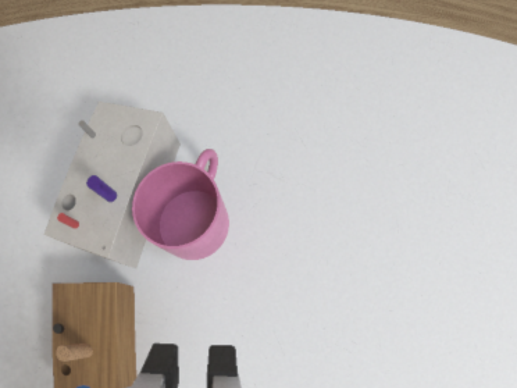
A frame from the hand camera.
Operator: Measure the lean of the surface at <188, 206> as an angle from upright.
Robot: Roughly 90°.
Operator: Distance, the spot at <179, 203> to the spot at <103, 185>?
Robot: Roughly 5 in.
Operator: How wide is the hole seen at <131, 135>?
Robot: Roughly 1 in.
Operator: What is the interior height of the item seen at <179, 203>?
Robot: Roughly 3 in.
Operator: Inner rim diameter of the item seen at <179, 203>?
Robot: Roughly 3 in.
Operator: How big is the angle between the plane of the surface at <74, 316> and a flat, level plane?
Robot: Roughly 0°.
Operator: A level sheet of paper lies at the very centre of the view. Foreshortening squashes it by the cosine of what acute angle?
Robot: Roughly 18°.
